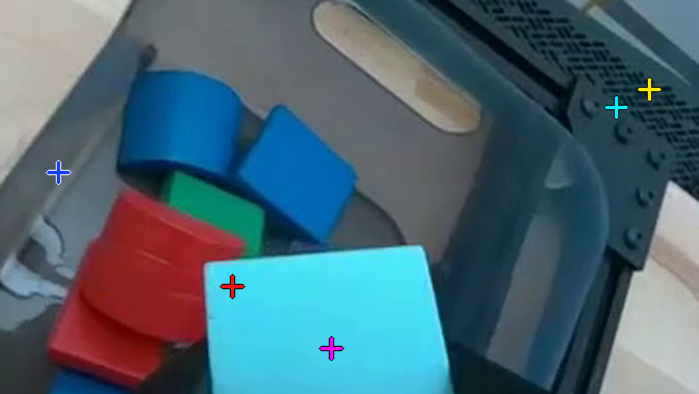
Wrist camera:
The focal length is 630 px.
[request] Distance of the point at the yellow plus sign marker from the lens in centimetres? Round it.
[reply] 76 centimeters
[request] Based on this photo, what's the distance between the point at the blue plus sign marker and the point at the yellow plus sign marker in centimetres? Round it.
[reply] 72 centimeters
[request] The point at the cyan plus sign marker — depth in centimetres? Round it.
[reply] 28 centimeters
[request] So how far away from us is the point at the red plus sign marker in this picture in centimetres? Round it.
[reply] 9 centimeters
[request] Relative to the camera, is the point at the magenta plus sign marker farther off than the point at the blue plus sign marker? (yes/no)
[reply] No
